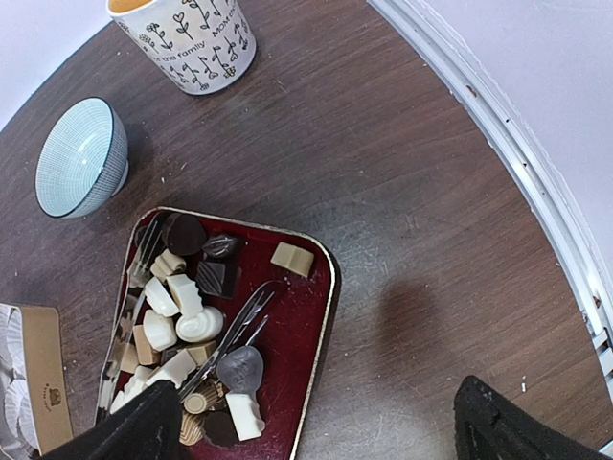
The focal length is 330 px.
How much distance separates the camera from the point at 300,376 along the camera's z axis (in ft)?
0.681

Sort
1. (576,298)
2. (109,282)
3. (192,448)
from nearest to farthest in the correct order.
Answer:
(576,298) < (192,448) < (109,282)

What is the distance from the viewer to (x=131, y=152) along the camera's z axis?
28.0 cm

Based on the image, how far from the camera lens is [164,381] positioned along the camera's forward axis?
8.8cm

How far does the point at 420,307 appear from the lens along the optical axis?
207 mm

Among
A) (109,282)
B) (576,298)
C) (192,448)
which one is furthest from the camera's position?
(109,282)

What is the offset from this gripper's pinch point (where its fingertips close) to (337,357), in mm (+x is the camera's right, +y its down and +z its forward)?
(17, 35, 118)

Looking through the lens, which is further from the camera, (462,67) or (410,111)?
(462,67)

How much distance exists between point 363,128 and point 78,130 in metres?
0.270

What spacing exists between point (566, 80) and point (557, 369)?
21.3 cm

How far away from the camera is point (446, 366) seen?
0.639ft

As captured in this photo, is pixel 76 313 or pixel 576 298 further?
pixel 76 313

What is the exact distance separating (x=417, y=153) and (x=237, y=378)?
0.202 meters

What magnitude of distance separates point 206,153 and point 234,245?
0.292ft

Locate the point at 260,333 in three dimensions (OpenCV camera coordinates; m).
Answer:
(-0.036, 0.075, 0.220)

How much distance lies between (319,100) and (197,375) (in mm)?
225

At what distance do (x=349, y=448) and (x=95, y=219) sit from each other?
0.994 feet

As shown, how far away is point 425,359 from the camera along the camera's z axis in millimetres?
199

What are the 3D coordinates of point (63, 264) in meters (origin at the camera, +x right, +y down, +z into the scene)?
(-0.262, 0.039, 0.274)

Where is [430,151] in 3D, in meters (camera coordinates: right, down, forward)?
(0.089, -0.056, 0.226)

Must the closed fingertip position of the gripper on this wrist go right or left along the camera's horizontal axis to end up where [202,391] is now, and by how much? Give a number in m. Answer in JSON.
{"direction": "left", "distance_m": 0.080}

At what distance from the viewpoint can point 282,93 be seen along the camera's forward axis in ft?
0.850

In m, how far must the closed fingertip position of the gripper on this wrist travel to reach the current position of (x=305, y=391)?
0.126

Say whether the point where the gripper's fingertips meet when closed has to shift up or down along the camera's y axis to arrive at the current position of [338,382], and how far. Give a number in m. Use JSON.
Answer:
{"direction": "down", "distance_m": 0.052}

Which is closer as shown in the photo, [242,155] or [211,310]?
[211,310]

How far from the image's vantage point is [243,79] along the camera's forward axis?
27.0cm

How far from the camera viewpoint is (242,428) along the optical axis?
7.44 inches
